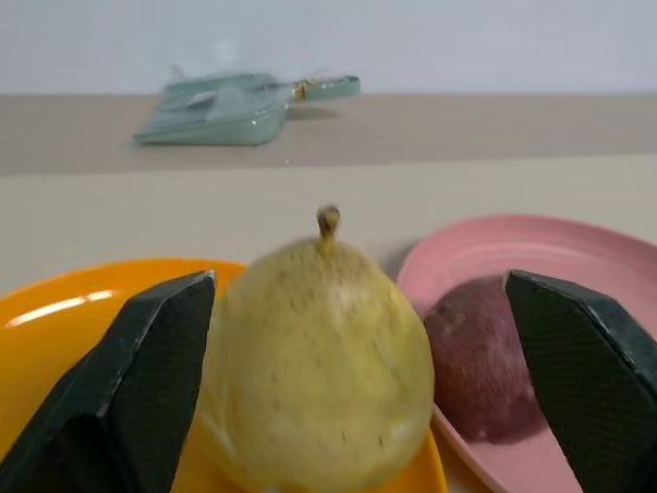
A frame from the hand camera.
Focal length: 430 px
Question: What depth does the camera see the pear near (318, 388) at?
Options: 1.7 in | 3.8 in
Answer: 3.8 in

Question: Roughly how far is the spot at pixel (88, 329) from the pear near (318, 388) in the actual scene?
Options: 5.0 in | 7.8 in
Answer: 5.0 in

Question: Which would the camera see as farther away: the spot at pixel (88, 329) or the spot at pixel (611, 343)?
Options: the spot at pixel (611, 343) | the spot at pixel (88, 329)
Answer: the spot at pixel (88, 329)

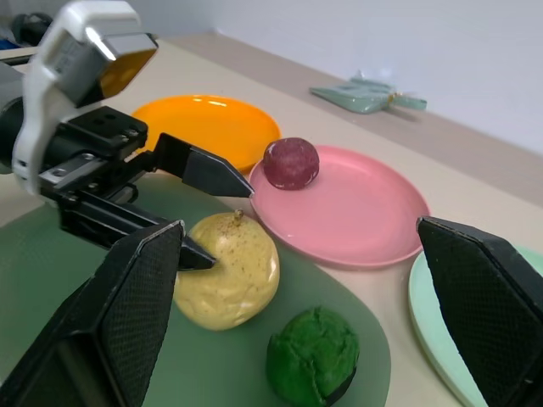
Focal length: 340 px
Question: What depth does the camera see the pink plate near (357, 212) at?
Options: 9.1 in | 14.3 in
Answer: 14.3 in

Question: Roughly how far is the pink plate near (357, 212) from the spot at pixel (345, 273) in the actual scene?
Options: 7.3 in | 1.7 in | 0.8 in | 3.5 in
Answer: 3.5 in

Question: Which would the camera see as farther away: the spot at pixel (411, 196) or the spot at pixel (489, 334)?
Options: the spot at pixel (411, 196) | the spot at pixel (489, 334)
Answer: the spot at pixel (411, 196)

